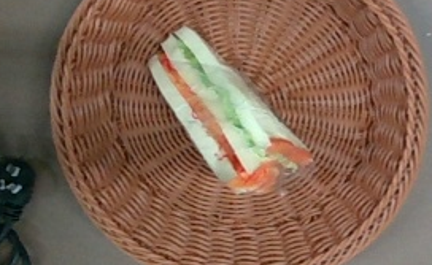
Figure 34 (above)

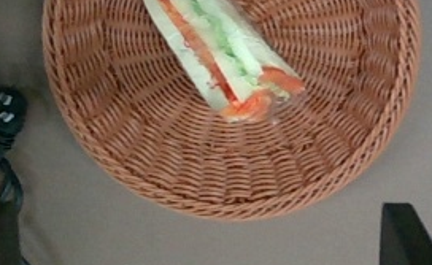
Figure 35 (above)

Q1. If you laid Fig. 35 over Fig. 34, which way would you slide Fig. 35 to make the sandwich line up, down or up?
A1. Down.

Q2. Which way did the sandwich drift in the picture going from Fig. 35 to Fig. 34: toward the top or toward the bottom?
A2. Toward the bottom.

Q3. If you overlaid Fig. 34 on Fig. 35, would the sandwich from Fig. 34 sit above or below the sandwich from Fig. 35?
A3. Below.

